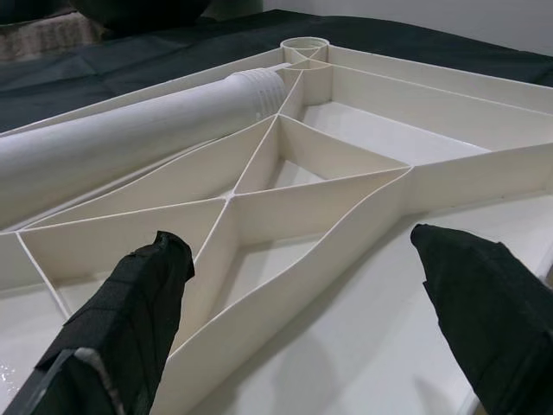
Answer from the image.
depth of the surface at column 303, row 264 (cm): 14.9
d(the surface at column 303, row 264, the surface at column 207, row 194) (cm): 10.4
measured depth of the surface at column 294, row 299 (cm): 15.1
nearest to cam (the surface at column 504, row 289|the surface at column 16, row 373): surface at column 504, row 289
the surface at column 207, row 194 depth from viewpoint (cm): 23.0
depth at the surface at column 235, row 252 (cm): 18.6
Euclidean distance the surface at column 16, row 373 to the surface at column 504, row 289 (cm): 17.3
